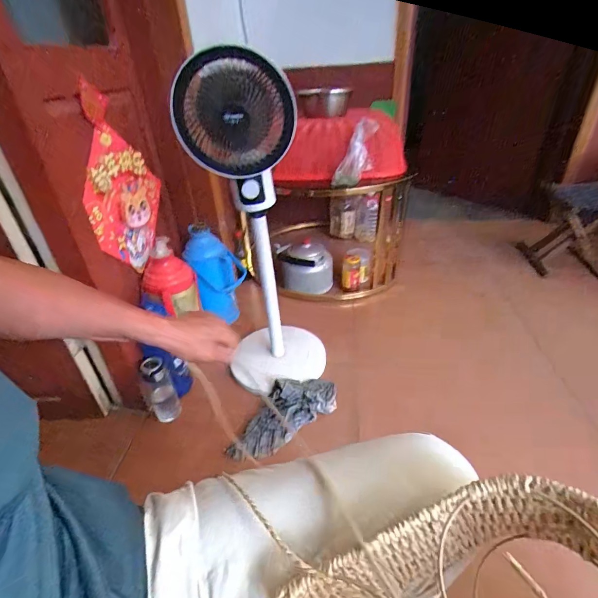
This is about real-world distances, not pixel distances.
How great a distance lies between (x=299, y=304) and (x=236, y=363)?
39.0cm

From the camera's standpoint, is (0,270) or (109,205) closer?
(0,270)

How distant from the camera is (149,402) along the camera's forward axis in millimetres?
951

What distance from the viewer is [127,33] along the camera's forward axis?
925mm

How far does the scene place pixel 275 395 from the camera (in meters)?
1.001

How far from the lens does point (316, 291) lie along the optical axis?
4.666 feet

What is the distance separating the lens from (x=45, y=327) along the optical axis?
42.0cm

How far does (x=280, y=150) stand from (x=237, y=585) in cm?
72.9

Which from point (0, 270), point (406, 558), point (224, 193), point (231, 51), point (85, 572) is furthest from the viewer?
point (224, 193)

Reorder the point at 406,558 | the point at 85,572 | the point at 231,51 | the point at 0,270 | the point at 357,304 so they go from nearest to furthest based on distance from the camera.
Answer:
the point at 85,572, the point at 406,558, the point at 0,270, the point at 231,51, the point at 357,304

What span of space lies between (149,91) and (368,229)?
1.153 metres

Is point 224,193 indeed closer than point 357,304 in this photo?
Yes

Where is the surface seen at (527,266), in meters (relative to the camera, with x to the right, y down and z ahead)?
(1.059, -0.150, 1.639)

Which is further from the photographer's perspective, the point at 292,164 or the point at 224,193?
the point at 224,193

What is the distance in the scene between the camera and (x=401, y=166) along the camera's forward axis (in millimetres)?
1363

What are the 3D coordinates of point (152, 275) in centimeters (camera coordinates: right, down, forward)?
(-41.3, -6.5, 100.0)

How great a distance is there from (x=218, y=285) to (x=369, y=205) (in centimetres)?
89.9

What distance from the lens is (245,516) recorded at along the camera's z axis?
342 millimetres

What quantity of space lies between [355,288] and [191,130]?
909 mm

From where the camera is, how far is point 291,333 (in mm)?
1208

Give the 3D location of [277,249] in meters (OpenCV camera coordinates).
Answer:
(-0.083, -0.193, 1.381)

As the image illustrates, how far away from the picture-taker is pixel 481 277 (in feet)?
5.840

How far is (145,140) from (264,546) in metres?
1.187
